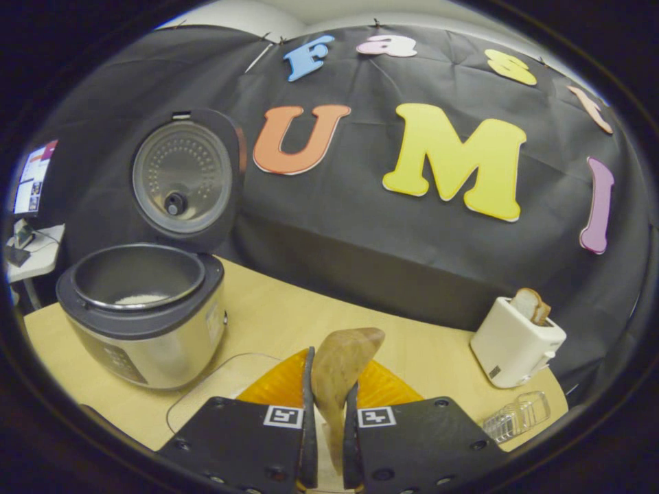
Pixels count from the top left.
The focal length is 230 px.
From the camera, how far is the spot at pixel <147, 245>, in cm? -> around 30.2 centimetres
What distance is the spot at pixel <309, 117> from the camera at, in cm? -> around 63.0 centimetres
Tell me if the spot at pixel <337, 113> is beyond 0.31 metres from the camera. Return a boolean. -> true
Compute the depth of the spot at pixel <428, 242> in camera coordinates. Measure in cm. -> around 50.9 centimetres
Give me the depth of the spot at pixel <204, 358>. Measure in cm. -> around 22.2 centimetres
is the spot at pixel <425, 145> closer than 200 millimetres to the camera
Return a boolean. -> false
